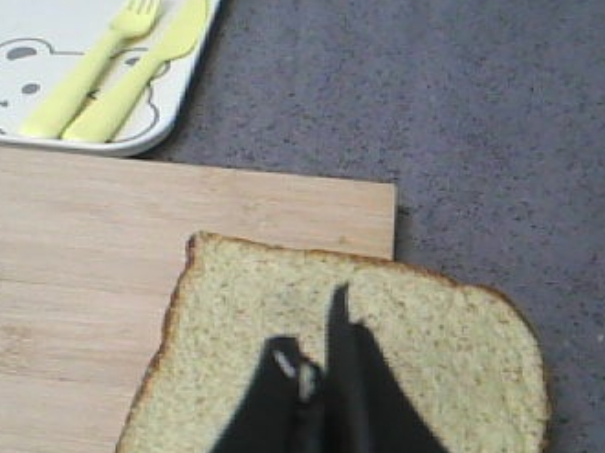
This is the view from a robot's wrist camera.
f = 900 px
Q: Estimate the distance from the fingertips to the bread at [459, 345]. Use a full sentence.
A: The gap between the jaw tips and the bread at [459, 345] is about 0.229m.
